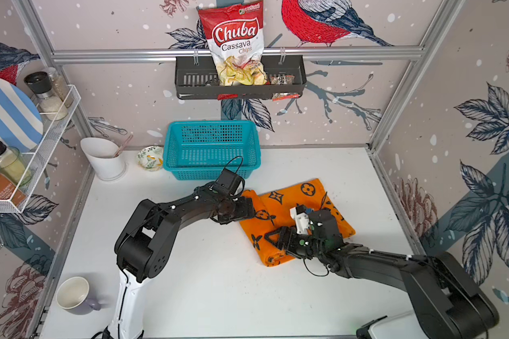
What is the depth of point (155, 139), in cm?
125.6
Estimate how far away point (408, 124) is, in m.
1.05
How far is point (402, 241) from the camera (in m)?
0.97
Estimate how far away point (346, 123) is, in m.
1.22
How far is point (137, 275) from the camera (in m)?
0.56
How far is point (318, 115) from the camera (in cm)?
119.2
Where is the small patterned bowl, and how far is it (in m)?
(151, 158), 1.179 m
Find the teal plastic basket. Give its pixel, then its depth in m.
(193, 150), 1.235 m
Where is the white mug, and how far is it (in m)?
(72, 291), 0.779 m
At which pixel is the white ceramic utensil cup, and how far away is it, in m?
(104, 155), 1.108 m
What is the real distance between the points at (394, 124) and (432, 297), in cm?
87.2
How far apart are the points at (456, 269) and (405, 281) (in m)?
0.09
